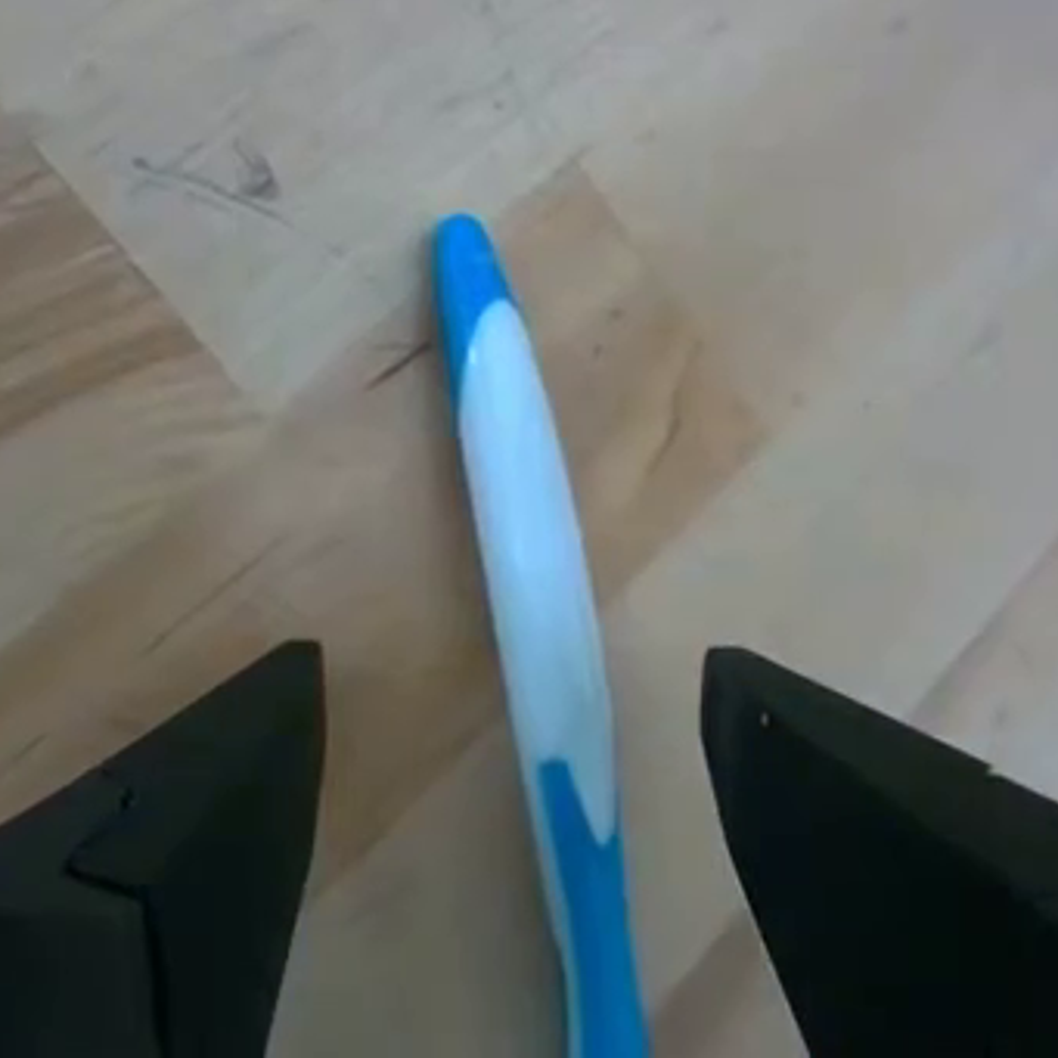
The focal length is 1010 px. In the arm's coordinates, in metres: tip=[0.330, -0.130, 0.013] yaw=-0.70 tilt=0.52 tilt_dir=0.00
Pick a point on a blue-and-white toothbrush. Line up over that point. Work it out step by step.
Blue-and-white toothbrush: pixel (519, 485)
Going straight down, the gripper lands at: (506, 681)
Offset right in the image ≈ 0.001 m
Offset up in the image ≈ 0.022 m
Image right, in the arm's axes = (cos(yaw), sin(yaw)) = (cos(-0.70), sin(-0.70)) = (0.765, -0.644)
Image up, in the arm's axes = (-sin(yaw), cos(yaw)) = (0.644, 0.765)
Move = offset right × image right + offset up × image up = 0.001 × (0.765, -0.644) + 0.022 × (0.644, 0.765) = (0.015, 0.016) m
Target = tip + move = (0.330, -0.130) + (0.015, 0.016) = (0.345, -0.114) m
Length of the move = √(0.015² + 0.016²) = 0.022 m
Lined up before the move (within 0.02 m)? 0.022 ≥ 0.02, so no
